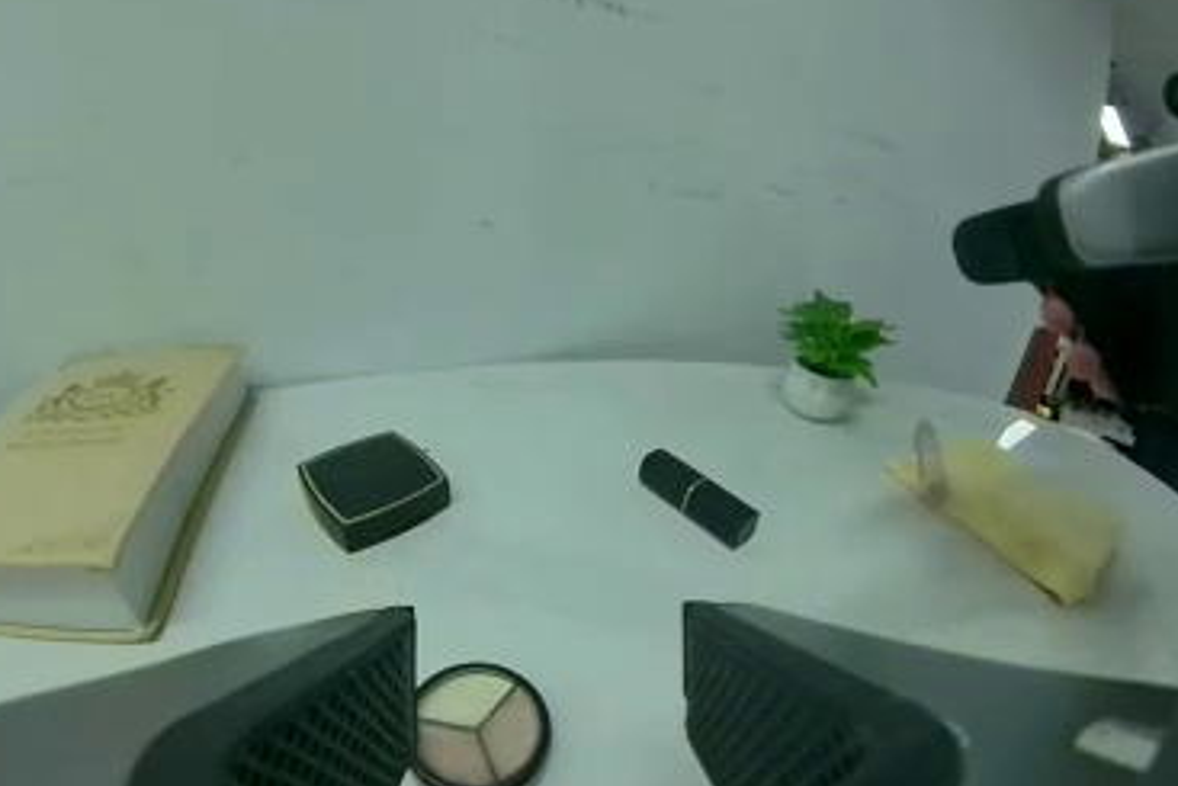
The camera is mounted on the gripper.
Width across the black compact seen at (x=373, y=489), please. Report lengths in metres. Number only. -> 0.068
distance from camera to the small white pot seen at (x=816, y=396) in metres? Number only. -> 0.370
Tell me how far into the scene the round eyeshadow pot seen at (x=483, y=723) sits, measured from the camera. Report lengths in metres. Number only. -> 0.141
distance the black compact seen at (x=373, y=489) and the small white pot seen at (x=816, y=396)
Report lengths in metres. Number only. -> 0.338
